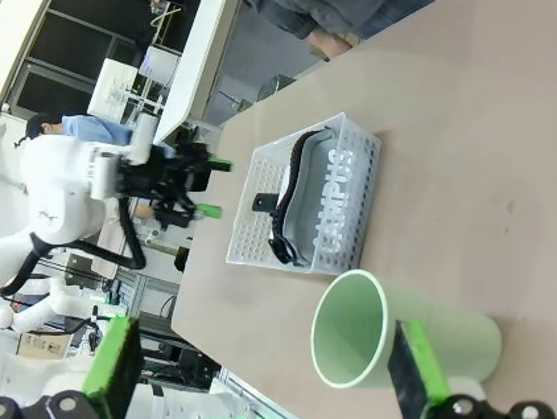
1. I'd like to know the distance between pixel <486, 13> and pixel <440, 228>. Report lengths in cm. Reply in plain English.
The segment joining pixel <486, 13> and pixel <440, 228> has a length of 27.2 cm.
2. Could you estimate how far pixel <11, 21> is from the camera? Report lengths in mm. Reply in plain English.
The camera is separated from pixel <11, 21> by 4712 mm.
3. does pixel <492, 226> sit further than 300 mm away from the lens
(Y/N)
Y.
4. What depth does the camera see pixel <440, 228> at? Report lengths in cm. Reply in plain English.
Relative to the camera, pixel <440, 228> sits at a depth of 55.3 cm.
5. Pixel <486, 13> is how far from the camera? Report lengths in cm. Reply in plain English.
The z-distance from the camera to pixel <486, 13> is 53.2 cm.
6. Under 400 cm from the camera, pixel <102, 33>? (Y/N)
N.
